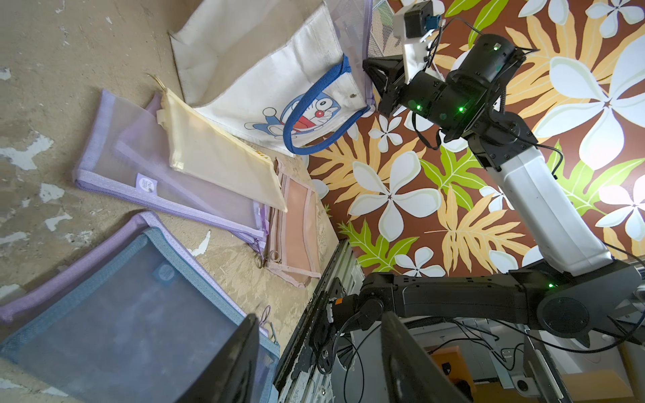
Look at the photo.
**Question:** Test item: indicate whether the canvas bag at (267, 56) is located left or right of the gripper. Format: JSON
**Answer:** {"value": "left"}

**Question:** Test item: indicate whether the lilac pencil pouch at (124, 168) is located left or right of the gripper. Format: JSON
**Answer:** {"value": "left"}

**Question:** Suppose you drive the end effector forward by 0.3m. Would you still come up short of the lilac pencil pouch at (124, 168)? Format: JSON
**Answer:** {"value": false}

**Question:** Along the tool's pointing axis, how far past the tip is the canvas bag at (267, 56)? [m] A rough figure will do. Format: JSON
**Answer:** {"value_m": 0.29}

